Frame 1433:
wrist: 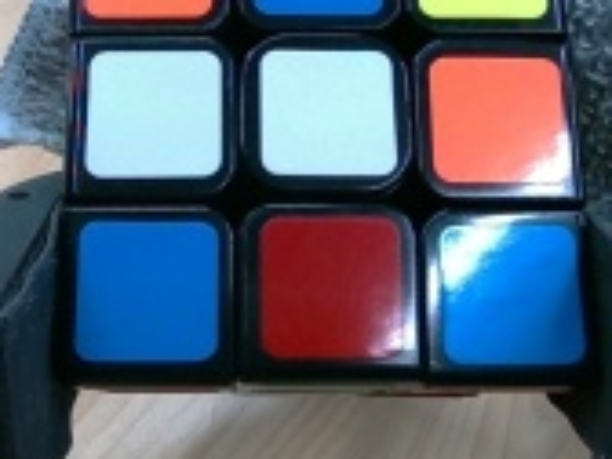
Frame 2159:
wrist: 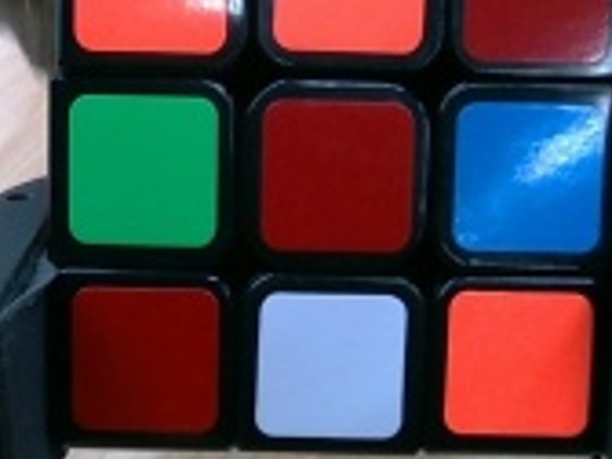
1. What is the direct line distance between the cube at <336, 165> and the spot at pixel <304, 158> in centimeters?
0.3 cm
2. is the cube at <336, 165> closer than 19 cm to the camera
yes
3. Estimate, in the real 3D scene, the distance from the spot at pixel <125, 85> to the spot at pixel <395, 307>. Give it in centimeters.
3.6 cm
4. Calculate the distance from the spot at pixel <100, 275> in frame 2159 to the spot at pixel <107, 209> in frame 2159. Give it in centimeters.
0.7 cm
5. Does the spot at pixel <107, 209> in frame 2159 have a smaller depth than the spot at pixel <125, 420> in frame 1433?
yes
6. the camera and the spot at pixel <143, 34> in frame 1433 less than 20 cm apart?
yes
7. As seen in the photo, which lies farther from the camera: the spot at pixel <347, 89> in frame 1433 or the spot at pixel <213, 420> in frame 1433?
the spot at pixel <213, 420> in frame 1433
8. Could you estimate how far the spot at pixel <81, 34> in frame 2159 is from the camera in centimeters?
7.9 cm
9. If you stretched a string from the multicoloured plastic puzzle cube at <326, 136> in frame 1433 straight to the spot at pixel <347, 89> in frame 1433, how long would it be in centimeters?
0.6 cm
